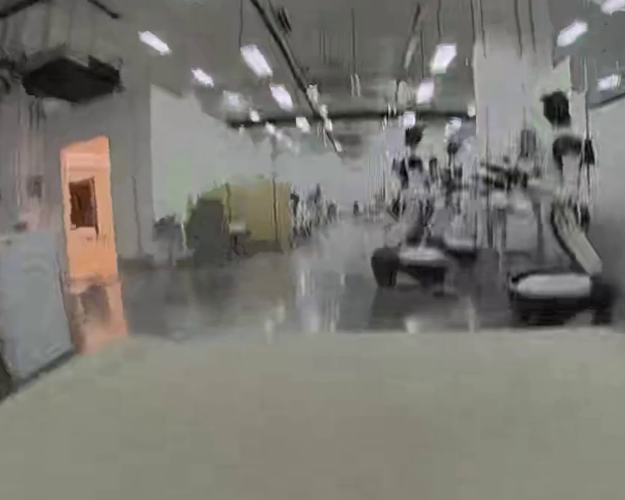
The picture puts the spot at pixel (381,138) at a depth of 784 cm.
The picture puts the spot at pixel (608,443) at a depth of 47 cm.
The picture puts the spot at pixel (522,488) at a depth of 41 cm.
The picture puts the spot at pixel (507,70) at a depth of 539 cm.
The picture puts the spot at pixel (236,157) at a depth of 791 cm.
